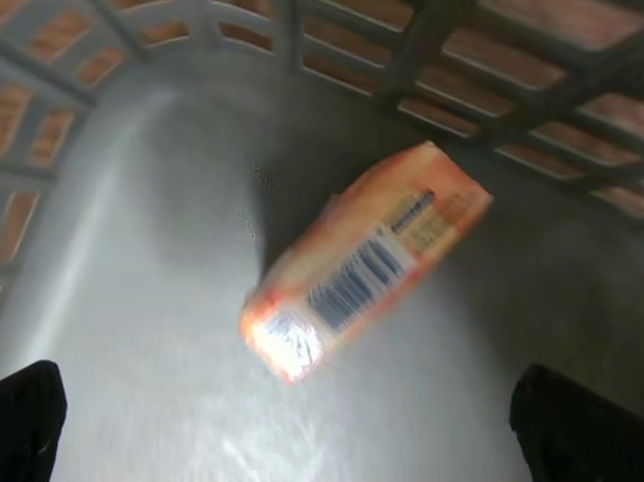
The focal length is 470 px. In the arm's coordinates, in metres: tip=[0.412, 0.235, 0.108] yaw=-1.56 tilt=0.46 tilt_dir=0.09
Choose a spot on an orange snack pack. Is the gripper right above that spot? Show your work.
Orange snack pack: pixel (391, 225)
Spot straight below the gripper: (285, 347)
Error right in the picture ~ 0.028 m
Error up in the picture ~ 0.034 m
Picture right, in the arm's axes = (cos(yaw), sin(yaw)) = (cos(-1.56), sin(-1.56)) = (0.011, -1.000)
Picture up, in the arm's axes = (-sin(yaw), cos(yaw)) = (1.000, 0.011)
Move = error right * picture right + error up * picture up = 0.028 * (0.011, -1.000) + 0.034 * (1.000, 0.011) = (0.034, -0.028) m
Target = tip + move = (0.412, 0.235) + (0.034, -0.028) = (0.446, 0.207) m
Distance to move = sqrt(0.034**2 + (-0.028)**2) = 0.044 m
Lined up (within 0.02 m)? 0.044 >= 0.02, so no
